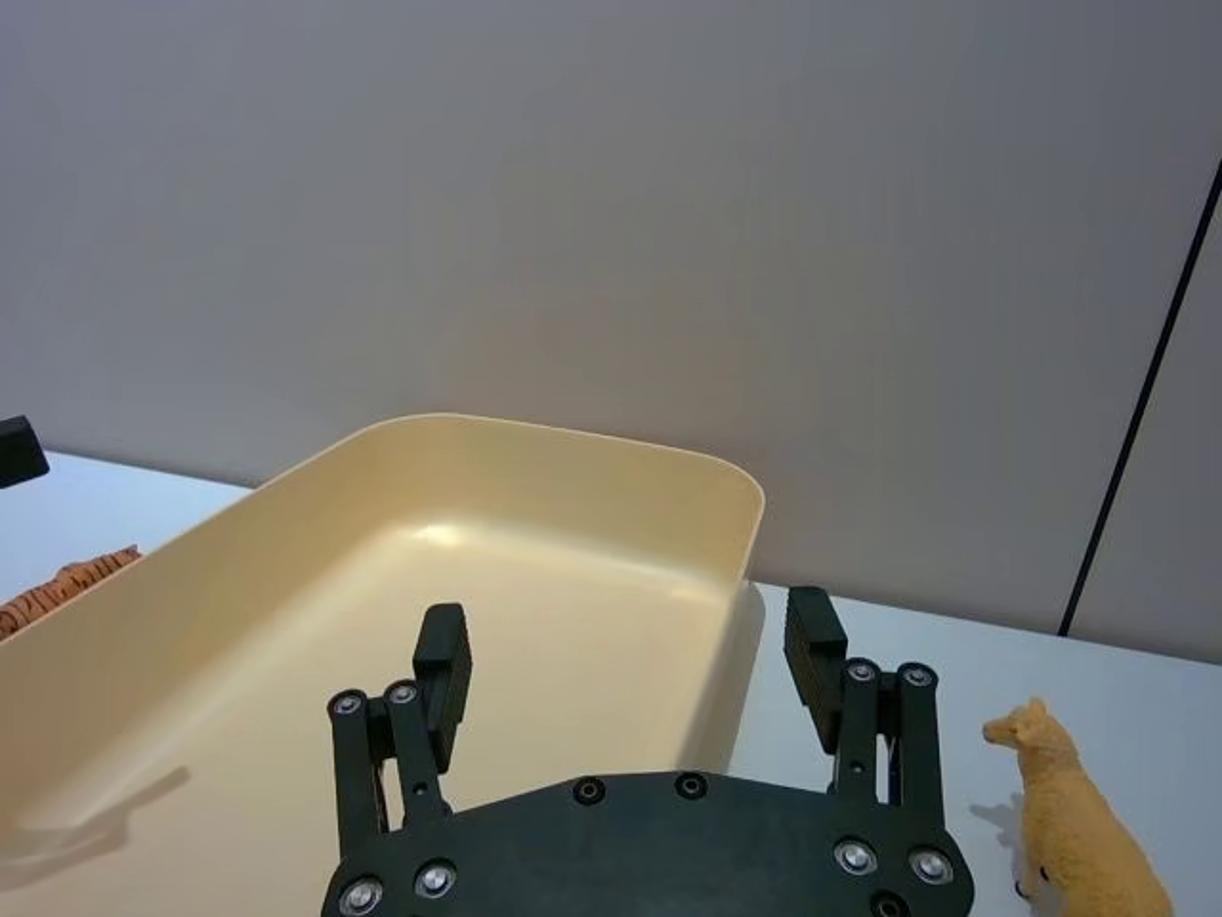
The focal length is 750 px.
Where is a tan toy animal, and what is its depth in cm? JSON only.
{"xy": [1070, 841], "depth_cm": 24.2}
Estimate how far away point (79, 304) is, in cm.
52.2
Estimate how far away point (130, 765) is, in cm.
31.9
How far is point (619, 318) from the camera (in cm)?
42.1
